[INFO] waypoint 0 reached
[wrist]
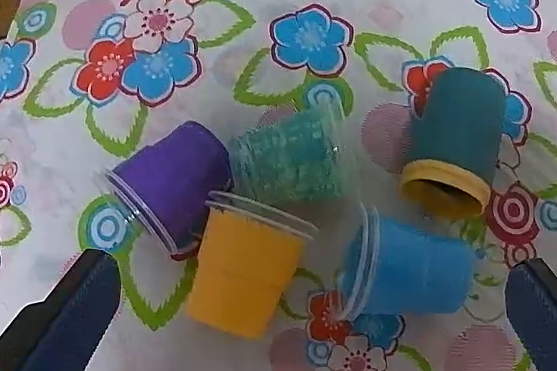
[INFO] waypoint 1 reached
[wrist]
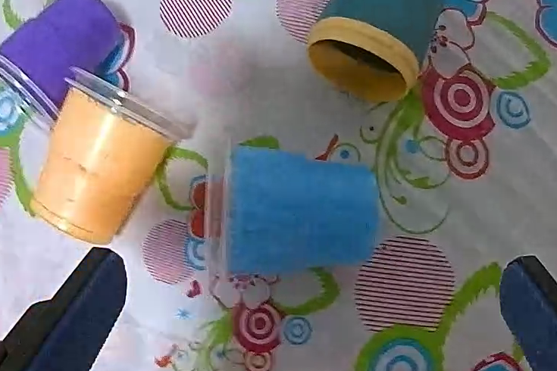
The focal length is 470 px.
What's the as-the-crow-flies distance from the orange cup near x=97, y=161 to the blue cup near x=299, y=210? Around 106 millimeters.
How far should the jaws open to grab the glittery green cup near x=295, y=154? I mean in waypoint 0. Probably around 73 millimeters.
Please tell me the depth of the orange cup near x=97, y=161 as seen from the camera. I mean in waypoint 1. Around 220 millimeters.
